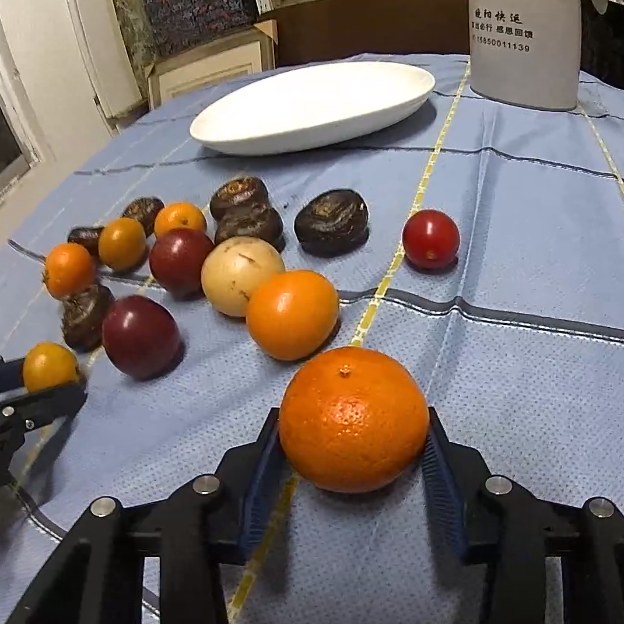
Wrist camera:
**With two side-by-side cameras at this spot, which would have the smaller pixel offset between views: the white thermos jug at column 515, row 43 or the small red tomato at column 431, row 235?
Options: the small red tomato | the white thermos jug**
the white thermos jug

**Which image half, left or right, should the arm drop a lid in so it shares a side with the white thermos jug at column 515, row 43?
Options: right | left**
right

**If they were exactly equal in size, which would fill more of the frame: the small red tomato at column 431, row 235 or the white thermos jug at column 515, row 43?
Options: the small red tomato | the white thermos jug**
the small red tomato

